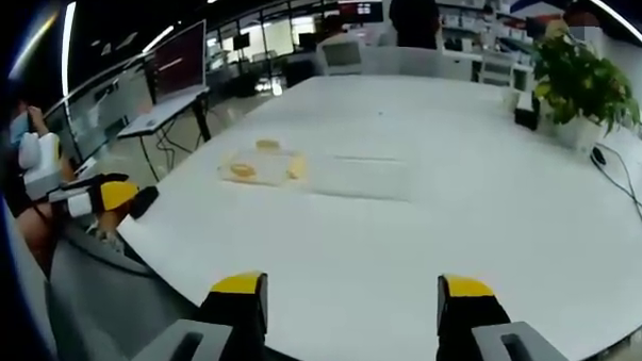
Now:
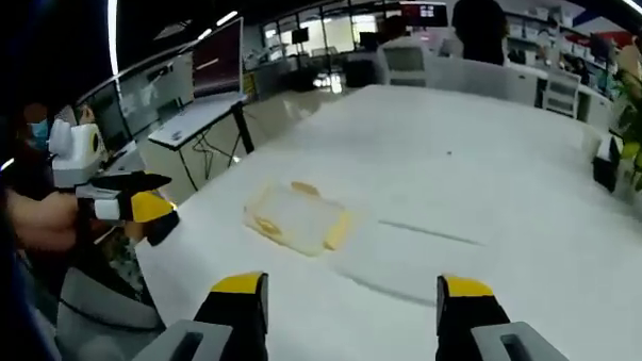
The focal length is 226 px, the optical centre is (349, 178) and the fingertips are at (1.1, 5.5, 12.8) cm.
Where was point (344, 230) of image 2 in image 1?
[303, 166]
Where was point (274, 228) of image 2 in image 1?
[248, 169]
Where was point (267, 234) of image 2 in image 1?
[241, 179]
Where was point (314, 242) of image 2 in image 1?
[281, 176]
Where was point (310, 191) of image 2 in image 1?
[272, 145]
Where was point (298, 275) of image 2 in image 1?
[271, 201]
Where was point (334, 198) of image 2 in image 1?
[293, 149]
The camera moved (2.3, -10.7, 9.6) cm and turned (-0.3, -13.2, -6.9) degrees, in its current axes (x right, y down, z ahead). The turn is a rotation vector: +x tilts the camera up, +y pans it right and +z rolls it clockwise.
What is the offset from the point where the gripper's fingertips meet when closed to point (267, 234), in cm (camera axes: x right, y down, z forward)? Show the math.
Same point in image 1: (241, 179)
Lens distortion: too large to triangulate
Estimated depth ≈ 32.7 cm
Right of the camera ≈ -12.7 cm
Down from the camera ≈ 8.8 cm
From the fingertips = (right, down, depth) - fingertips = (-12.7, 8.8, 32.7) - (1.1, 5.5, 12.8) = (-13.8, 3.3, 19.9) cm
If I closed now, would that point be between the fingertips? no
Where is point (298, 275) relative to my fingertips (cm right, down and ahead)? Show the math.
Same point in image 1: (271, 201)
Lens distortion: too large to triangulate
Estimated depth ≈ 27.2 cm
Right of the camera ≈ -6.7 cm
Down from the camera ≈ 12.8 cm
From the fingertips = (right, down, depth) - fingertips = (-6.7, 12.8, 27.2) - (1.1, 5.5, 12.8) = (-7.8, 7.3, 14.4) cm
If I closed now, would that point be between the fingertips? no
